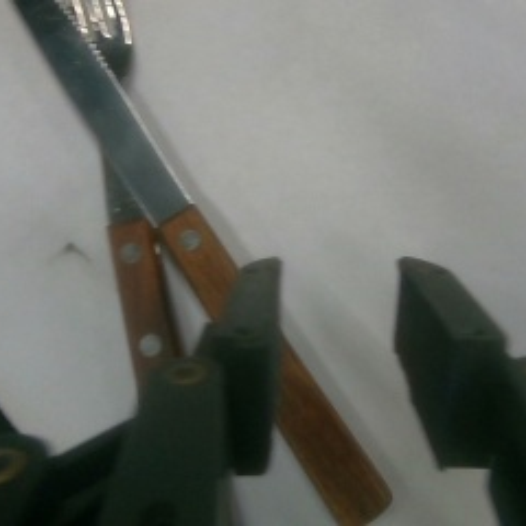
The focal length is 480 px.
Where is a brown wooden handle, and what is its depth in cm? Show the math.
Location: (147, 323)
Endpoints: (124, 306), (167, 297)
Size in the image = sqrt((167 - 124)^2 + (306 - 297)^2) = 44 px
True size: about 1.2 cm
Distance from the camera = focal length * true size / size in the image = 480 * 1.2 / 44 = 13.1 cm
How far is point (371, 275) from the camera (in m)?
0.14
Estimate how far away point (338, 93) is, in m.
0.15
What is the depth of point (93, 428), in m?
0.14
